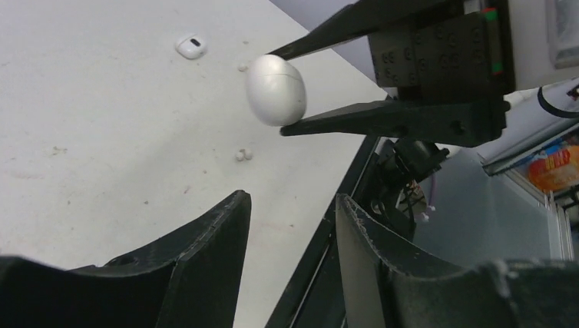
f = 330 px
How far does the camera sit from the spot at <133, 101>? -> ~20.4 inches
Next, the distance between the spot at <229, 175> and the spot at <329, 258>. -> ~8.0 inches
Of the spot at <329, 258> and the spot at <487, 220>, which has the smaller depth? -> The spot at <329, 258>
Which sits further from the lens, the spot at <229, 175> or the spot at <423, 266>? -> The spot at <229, 175>
